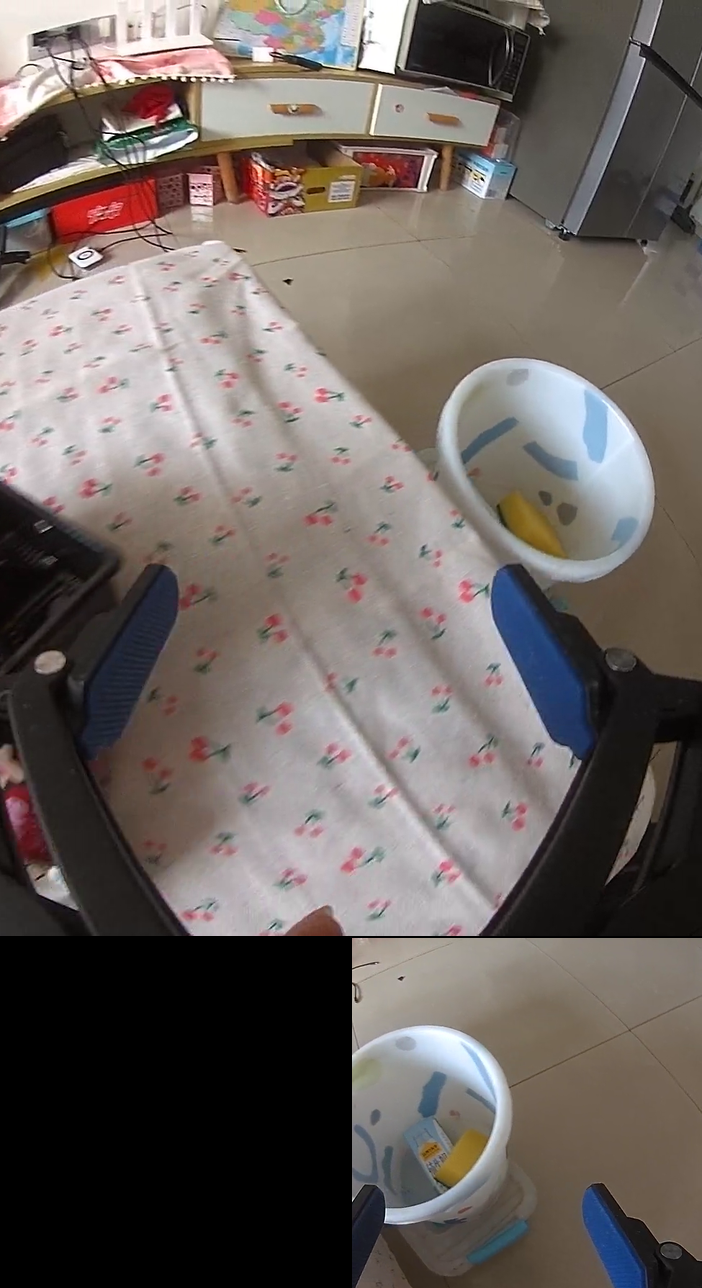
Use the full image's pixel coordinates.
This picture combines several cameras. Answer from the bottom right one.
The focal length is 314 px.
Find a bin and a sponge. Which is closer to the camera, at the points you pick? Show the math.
Bin: pixel (361, 1074), depth ≈ 31.4 cm
Sponge: pixel (463, 1158), depth ≈ 35.5 cm
Depths: 31.4 < 35.5
Closer: bin
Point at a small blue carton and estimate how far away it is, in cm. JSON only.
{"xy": [428, 1148], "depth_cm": 39.8}
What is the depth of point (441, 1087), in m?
0.39
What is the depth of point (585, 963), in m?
0.81
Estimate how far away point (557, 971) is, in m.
0.80
